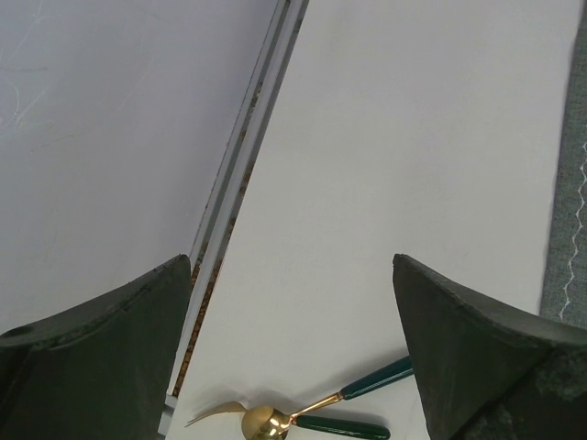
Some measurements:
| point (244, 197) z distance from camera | 40.6 cm |
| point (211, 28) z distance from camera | 37.7 cm |
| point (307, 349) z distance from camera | 35.0 cm |
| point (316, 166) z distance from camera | 39.0 cm |
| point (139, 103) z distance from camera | 31.6 cm |
